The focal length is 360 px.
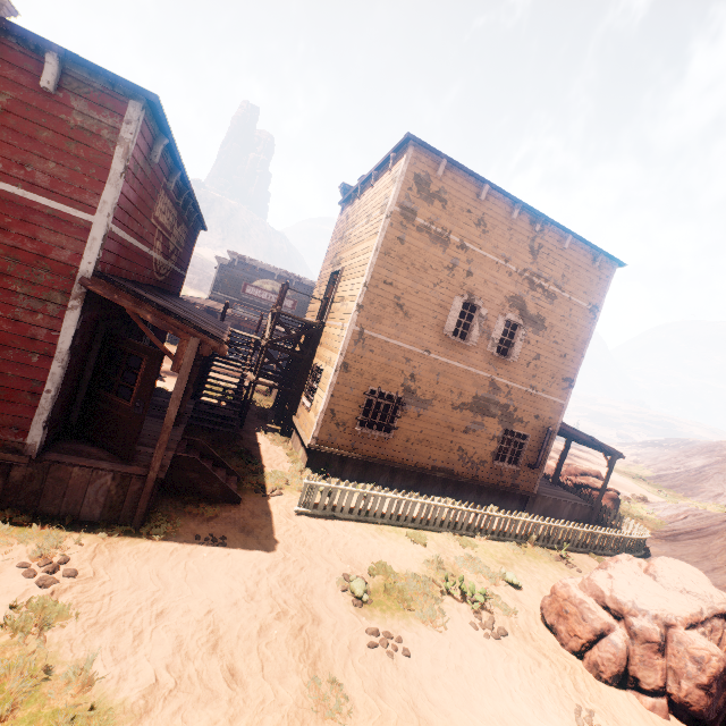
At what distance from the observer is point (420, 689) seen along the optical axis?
5.23 meters

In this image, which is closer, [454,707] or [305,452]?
[454,707]

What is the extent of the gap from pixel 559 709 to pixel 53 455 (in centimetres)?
931

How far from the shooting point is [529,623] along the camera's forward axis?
307 inches

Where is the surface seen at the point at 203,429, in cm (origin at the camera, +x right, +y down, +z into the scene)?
(-556, 232, 1267)

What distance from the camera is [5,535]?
17.9ft

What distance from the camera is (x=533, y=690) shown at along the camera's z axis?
5977 mm

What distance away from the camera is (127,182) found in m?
6.21

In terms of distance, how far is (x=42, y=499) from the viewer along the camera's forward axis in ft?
20.1

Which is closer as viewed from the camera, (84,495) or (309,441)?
(84,495)

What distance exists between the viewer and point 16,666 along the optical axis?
12.4ft

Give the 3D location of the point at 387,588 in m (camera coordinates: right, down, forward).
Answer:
(0.48, 4.43, 7.14)

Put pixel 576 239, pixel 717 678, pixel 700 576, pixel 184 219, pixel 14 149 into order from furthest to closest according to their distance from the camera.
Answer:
pixel 576 239 → pixel 184 219 → pixel 700 576 → pixel 717 678 → pixel 14 149

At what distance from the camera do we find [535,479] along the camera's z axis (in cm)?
1522

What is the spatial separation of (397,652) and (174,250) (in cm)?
1198

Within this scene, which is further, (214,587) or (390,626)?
(390,626)

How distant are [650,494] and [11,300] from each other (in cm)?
4700

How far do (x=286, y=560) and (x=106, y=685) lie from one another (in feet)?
11.1

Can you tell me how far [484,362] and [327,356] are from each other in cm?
584

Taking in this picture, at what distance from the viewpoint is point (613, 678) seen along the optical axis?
6633 millimetres

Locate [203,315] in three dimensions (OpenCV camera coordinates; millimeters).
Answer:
(-4370, -1291, 9953)

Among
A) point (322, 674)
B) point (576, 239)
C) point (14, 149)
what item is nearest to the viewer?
point (322, 674)

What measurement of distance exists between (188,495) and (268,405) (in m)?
11.0
